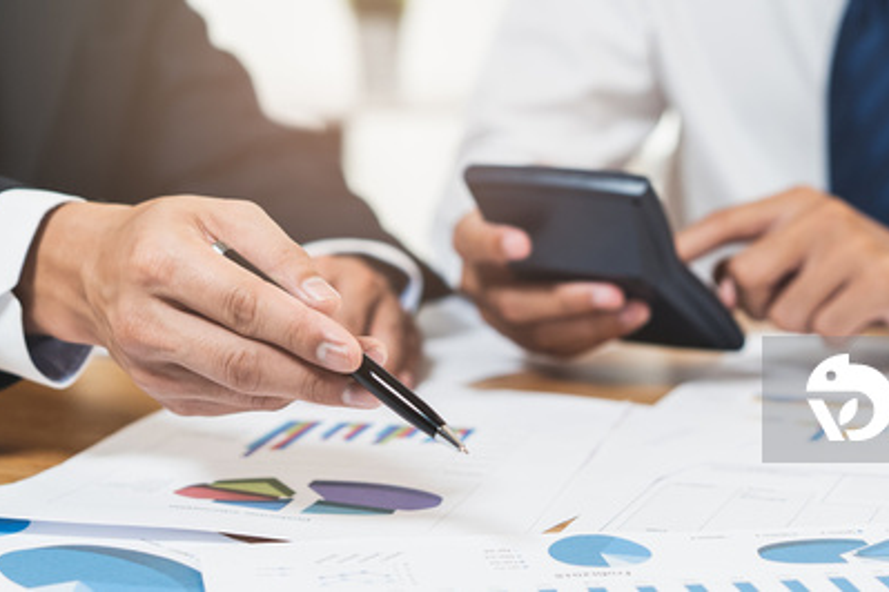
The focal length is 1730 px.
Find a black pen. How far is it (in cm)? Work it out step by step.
Position in the image: (375, 377)
Endpoints: (217, 241), (469, 452)
Size in pixels = sqrt((469 - 217)**2 + (452 - 241)**2) = 329 px
Physical size ~ 13.0 cm
Distance from the camera = focal length * physical size / size in pixels = 1730 * 13.0 / 329 = 68.4 cm
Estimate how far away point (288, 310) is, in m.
0.68
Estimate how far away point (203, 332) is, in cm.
70.3
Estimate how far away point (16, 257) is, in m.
0.78
